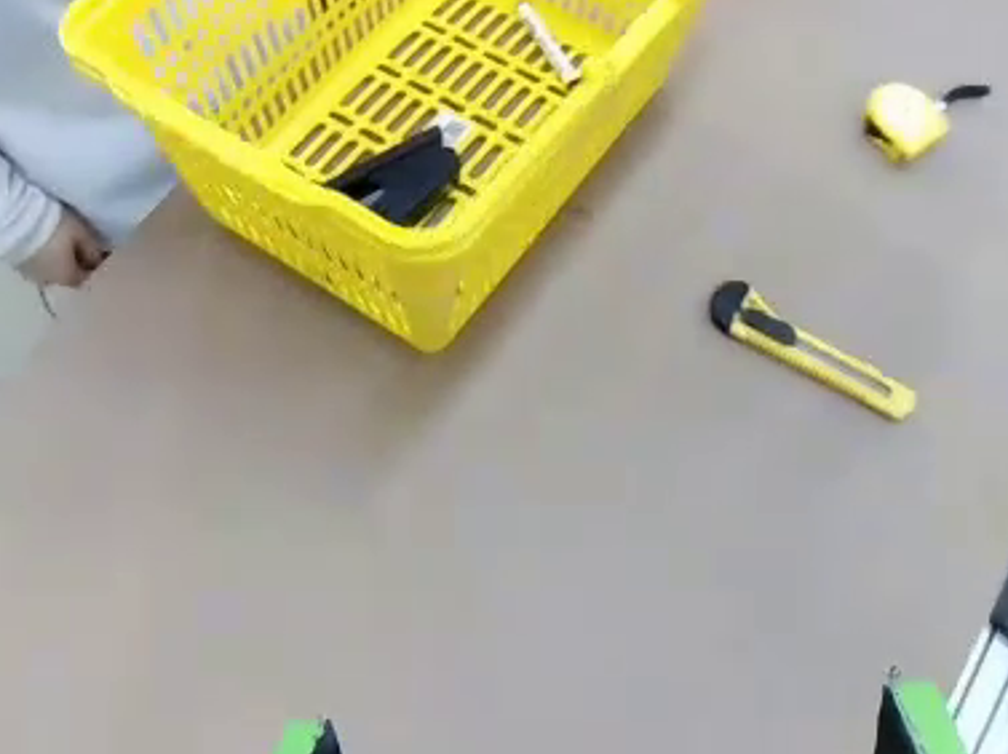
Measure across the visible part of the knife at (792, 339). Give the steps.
True span ≈ 14.7 cm
Endpoints: (712, 297), (916, 404)
Span in pixels = √((916 − 712)² + (404 − 297)²) = 230 px
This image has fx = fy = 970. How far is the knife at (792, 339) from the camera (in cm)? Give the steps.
Distance = focal length × true span ÷ span in pixels = 970 × 14.7 ÷ 230 = 62.0 cm
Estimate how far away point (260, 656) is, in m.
0.513
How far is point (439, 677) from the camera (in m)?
0.516
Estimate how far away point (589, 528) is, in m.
0.552
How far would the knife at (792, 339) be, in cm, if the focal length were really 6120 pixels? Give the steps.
Distance = focal length × true span ÷ span in pixels = 6120 × 14.7 ÷ 230 = 391.1 cm
